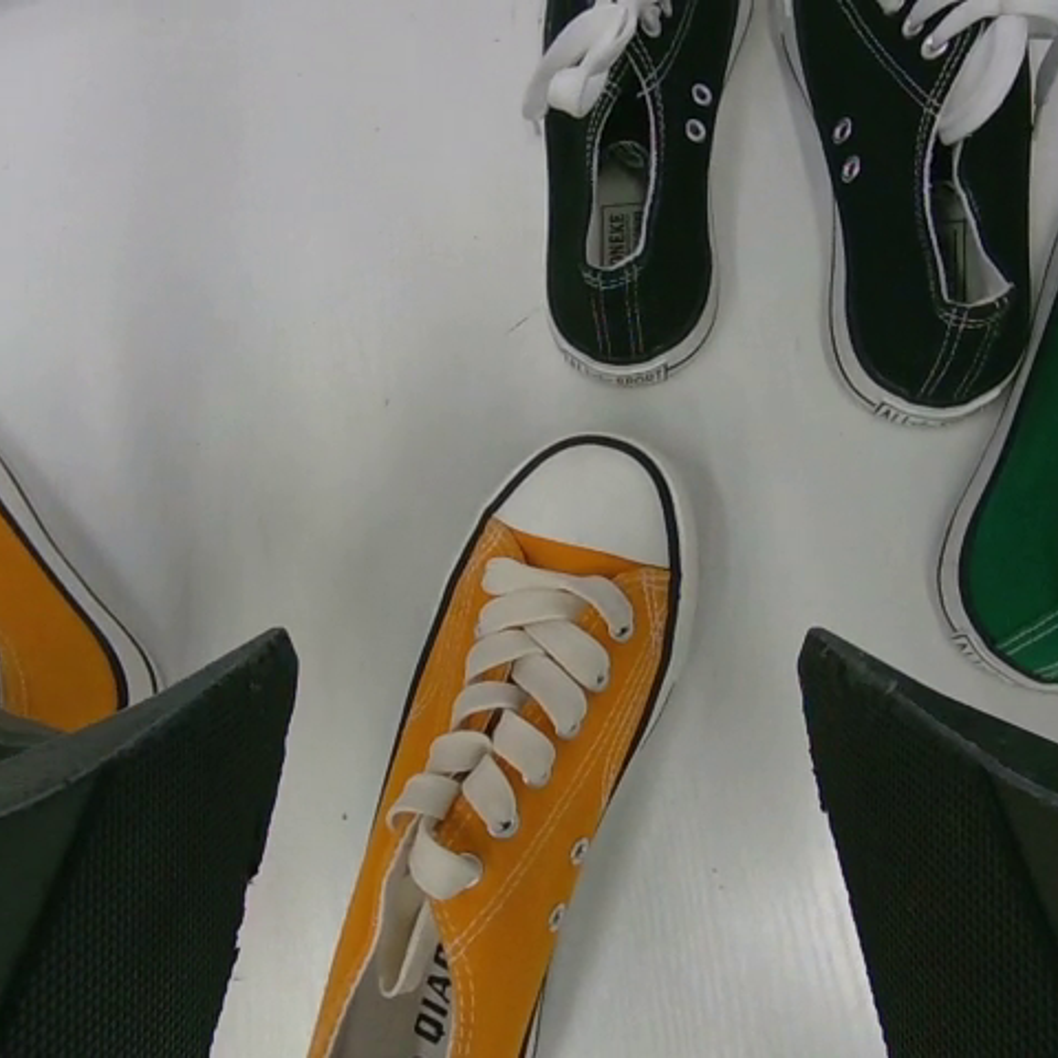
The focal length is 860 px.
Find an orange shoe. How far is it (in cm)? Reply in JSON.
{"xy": [560, 633], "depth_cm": 25.9}
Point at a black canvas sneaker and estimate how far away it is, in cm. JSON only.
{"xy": [629, 82], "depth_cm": 29.2}
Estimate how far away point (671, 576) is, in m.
0.274
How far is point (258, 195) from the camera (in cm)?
39.6
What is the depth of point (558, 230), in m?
0.300
